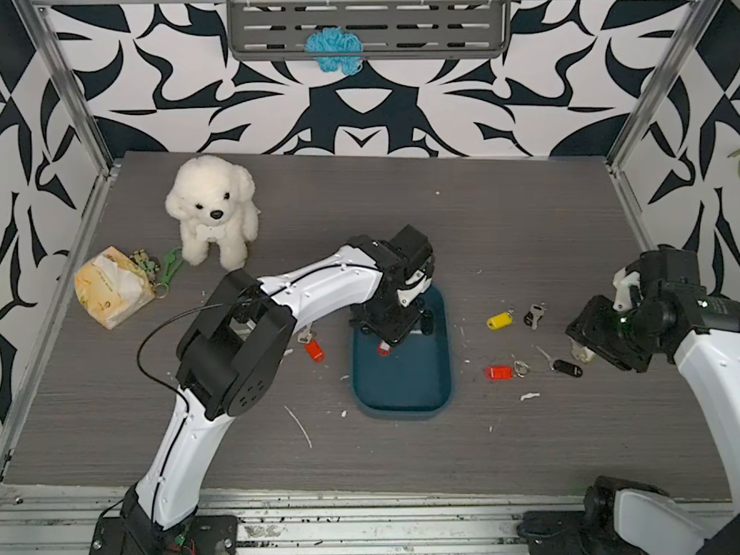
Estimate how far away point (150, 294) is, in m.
0.99
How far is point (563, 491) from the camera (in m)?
0.81
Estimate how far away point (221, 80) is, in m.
1.11
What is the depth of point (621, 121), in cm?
118.5
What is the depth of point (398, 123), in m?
1.20
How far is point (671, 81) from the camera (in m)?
1.08
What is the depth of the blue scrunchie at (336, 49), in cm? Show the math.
Actual size ≈ 9.6 cm
Endpoints: (308, 49), (364, 49)
Size in the image = 364 − 308 = 56 px
Focal length ≈ 540 px
Distance = focal length × actual size / size in the image = 540 × 9.6 / 56 = 92.6 cm
